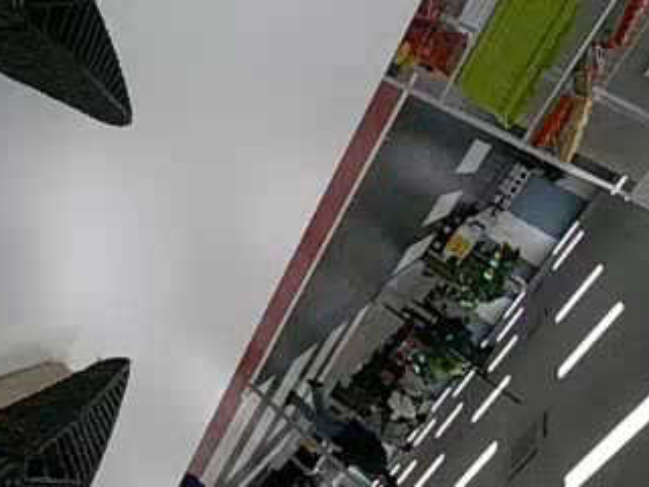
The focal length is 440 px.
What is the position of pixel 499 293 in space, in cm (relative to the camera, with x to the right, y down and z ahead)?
(348.9, 99.2, 887.7)

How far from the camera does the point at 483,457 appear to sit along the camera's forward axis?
20.729 feet

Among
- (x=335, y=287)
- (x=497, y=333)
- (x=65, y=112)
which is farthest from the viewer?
(x=497, y=333)

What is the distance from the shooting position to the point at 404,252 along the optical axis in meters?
6.580

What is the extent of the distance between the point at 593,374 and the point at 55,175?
593.4 cm

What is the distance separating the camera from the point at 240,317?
1.960ft

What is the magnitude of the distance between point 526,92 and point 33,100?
1423 mm

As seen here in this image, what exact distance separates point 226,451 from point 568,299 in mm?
6459

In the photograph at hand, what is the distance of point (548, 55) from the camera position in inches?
51.95

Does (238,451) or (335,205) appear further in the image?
(238,451)

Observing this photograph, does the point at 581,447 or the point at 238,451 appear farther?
the point at 238,451

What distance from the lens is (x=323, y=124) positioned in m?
0.477

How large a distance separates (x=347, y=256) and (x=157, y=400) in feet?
12.000

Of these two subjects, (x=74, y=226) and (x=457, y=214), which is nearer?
(x=74, y=226)

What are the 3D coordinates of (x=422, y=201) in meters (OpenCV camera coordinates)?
(1.218, -0.518, 5.520)

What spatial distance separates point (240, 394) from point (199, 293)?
371.3 centimetres

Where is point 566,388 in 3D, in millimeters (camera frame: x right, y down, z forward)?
(2939, 1764, 5413)

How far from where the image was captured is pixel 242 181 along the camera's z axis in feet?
1.344

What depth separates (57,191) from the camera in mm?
252

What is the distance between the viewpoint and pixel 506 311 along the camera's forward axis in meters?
10.566

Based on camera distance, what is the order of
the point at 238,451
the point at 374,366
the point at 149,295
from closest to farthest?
the point at 149,295 < the point at 238,451 < the point at 374,366

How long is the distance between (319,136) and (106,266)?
266 mm

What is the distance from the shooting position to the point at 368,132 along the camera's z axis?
289.8 cm
